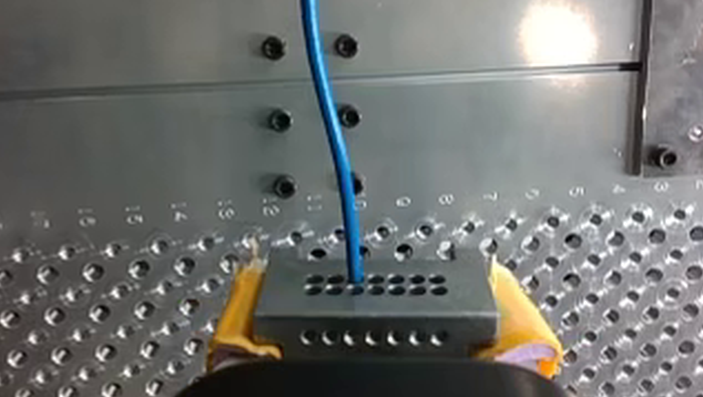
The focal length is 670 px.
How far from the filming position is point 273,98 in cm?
28.8

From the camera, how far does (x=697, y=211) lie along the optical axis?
312 millimetres

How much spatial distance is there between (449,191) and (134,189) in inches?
5.51

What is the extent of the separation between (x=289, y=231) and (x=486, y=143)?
0.321ft

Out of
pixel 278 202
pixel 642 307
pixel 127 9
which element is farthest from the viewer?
pixel 642 307

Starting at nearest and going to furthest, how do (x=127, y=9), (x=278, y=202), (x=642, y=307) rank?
(x=127, y=9)
(x=278, y=202)
(x=642, y=307)

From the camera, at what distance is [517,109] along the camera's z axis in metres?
0.294

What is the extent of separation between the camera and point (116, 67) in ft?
0.922

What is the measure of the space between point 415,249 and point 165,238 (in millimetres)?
114

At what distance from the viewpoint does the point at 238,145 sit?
0.292 metres

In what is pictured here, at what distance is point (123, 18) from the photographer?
0.276 metres

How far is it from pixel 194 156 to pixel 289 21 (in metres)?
0.072

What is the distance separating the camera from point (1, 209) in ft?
0.966

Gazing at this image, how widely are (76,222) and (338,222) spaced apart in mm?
115

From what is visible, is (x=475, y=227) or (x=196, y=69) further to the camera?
(x=475, y=227)

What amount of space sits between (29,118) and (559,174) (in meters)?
0.232

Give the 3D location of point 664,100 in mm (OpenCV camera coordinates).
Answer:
(138, -43, 292)

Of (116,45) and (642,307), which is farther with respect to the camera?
(642,307)

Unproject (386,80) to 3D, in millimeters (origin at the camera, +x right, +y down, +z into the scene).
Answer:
(15, -51, 288)

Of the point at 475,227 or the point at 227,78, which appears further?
the point at 475,227

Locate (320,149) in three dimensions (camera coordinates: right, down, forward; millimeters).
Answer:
(-14, -22, 295)

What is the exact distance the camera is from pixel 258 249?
0.306 metres

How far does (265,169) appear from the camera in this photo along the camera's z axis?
0.971 ft
